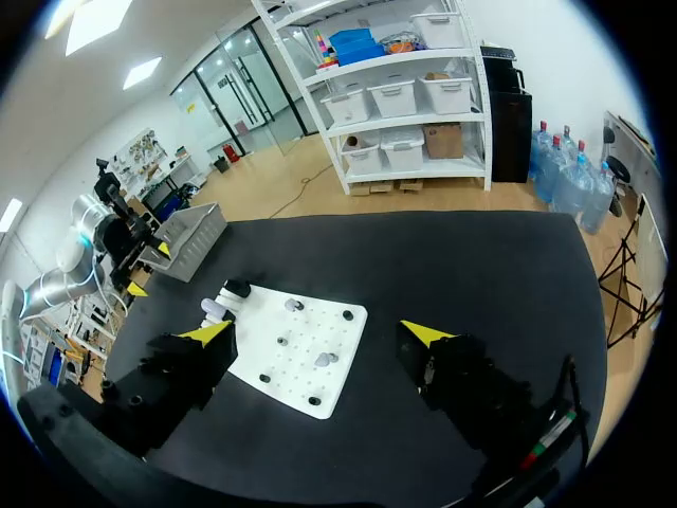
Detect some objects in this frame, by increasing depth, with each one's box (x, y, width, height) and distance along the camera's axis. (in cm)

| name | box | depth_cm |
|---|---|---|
| white pegboard | [228, 286, 139, 133] | 27.7 |
| gray plastic basket | [139, 203, 88, 80] | 70.8 |
| white storage bin | [419, 76, 53, 38] | 90.2 |
| white storage bin | [367, 74, 50, 43] | 109.4 |
| white metal shelf | [327, 106, 157, 32] | 109.7 |
| white storage bin | [321, 84, 49, 41] | 125.5 |
| white metal shelf | [346, 150, 140, 33] | 129.5 |
| brown cardboard box | [424, 123, 39, 36] | 130.7 |
| white storage bin | [381, 126, 43, 45] | 133.2 |
| white storage bin | [341, 137, 42, 38] | 154.2 |

